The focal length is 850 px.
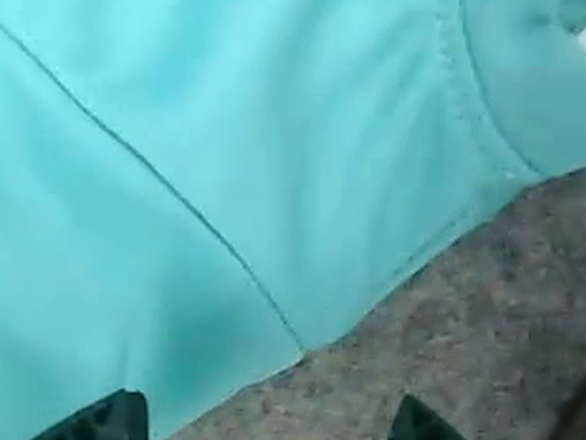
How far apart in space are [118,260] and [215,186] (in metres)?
0.022

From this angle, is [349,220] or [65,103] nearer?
[65,103]

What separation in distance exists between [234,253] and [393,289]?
34 mm

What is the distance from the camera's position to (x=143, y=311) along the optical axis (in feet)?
0.510

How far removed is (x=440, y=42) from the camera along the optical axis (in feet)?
0.530

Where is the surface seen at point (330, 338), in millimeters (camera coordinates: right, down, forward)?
(7, 23, 169)

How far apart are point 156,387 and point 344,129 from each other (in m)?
0.060

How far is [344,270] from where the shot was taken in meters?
0.166

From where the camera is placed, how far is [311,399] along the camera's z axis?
0.171 metres

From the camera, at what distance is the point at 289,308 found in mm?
164

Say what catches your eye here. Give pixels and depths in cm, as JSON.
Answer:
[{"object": "teal shirt", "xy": [59, 109], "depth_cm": 14.3}]

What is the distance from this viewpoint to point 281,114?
0.155m

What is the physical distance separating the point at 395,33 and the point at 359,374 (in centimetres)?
6.6

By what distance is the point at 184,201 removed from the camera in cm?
15.3

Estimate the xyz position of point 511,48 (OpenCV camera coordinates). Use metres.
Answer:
(0.040, -0.031, 0.165)

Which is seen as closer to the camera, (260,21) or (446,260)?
(260,21)

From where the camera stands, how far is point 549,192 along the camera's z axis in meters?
0.176
